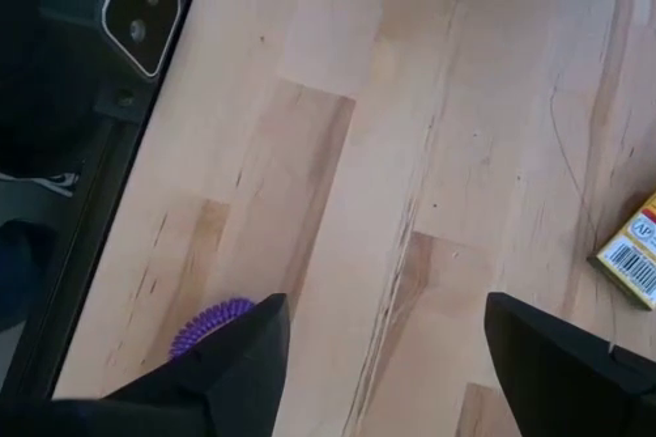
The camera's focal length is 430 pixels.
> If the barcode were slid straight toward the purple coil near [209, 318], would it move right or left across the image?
left
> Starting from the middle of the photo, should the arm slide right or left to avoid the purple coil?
right
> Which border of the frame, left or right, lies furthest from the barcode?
left
